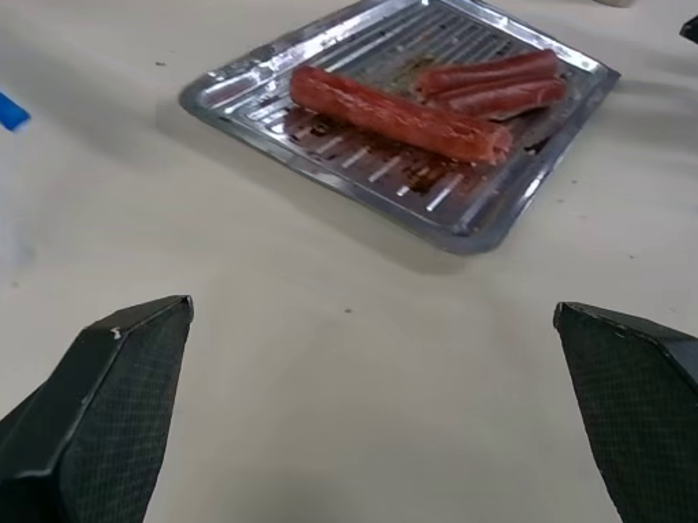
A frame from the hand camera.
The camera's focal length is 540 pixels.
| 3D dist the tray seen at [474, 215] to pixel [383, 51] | 13.8 centimetres |
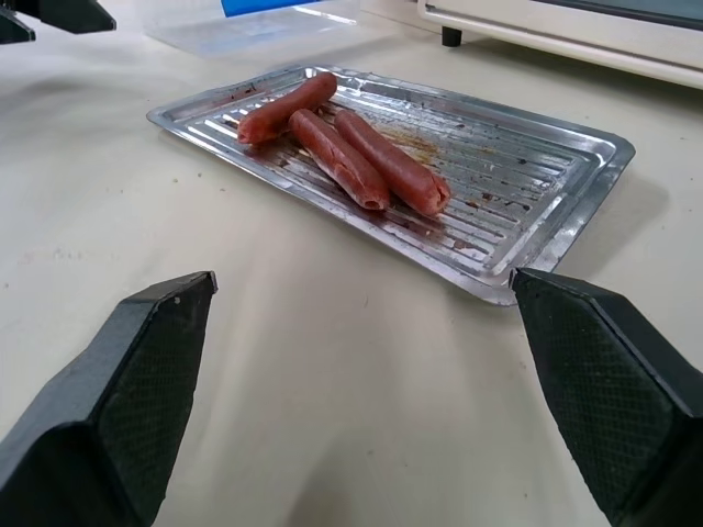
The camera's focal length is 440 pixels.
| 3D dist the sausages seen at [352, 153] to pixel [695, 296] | 14.3 centimetres |
